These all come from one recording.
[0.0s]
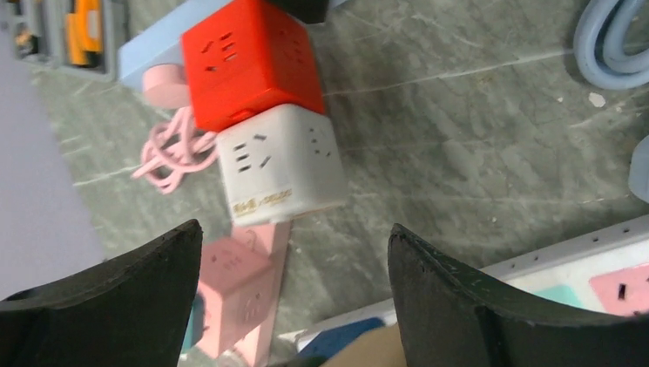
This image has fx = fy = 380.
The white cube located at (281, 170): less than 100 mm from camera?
no

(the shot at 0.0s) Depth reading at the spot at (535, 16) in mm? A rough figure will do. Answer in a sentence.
The spot at (535, 16) is at a depth of 200 mm.

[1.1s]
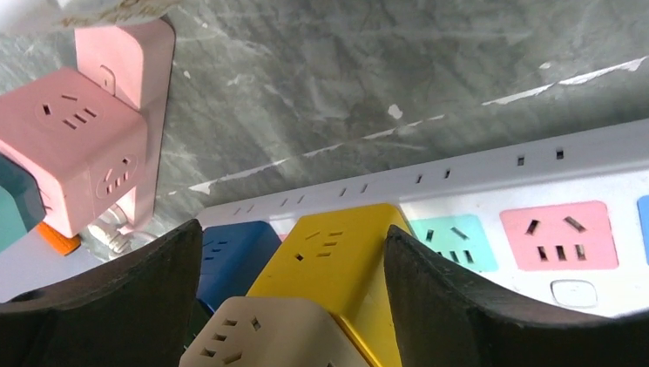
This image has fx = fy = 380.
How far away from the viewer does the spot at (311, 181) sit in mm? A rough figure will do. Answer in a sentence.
Relative to the camera, the spot at (311, 181) sits at a depth of 226 mm.

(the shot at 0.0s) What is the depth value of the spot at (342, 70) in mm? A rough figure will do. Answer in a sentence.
The camera sees the spot at (342, 70) at a depth of 265 mm.

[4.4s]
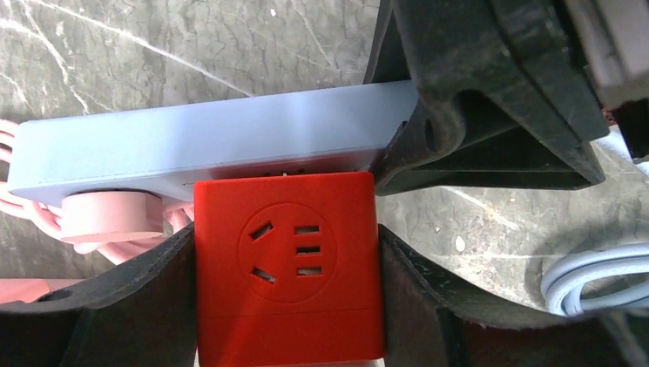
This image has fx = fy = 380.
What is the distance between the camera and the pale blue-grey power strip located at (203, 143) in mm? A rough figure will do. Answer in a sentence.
In camera coordinates, the pale blue-grey power strip located at (203, 143) has a depth of 128 mm.

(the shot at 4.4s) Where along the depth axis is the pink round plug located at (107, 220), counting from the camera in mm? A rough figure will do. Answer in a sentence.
The pink round plug located at (107, 220) lies at roughly 126 mm from the camera.

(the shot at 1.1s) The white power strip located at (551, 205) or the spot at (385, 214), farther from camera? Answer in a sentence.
Seen from the camera, of the white power strip located at (551, 205) and the spot at (385, 214) the further one is the spot at (385, 214).

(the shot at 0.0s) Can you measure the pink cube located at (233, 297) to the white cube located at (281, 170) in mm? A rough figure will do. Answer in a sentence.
Taking depth into account, the pink cube located at (233, 297) and the white cube located at (281, 170) are 128 mm apart.

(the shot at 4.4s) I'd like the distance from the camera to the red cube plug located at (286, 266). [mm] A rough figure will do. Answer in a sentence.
The scene depth at the red cube plug located at (286, 266) is 115 mm.

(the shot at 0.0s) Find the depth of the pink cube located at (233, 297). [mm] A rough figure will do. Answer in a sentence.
The z-distance from the camera to the pink cube located at (233, 297) is 275 mm.

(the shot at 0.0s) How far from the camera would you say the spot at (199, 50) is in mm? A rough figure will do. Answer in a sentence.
The scene depth at the spot at (199, 50) is 212 mm.

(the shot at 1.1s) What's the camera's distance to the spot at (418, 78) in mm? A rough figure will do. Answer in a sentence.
Looking through the camera, the spot at (418, 78) is about 162 mm away.

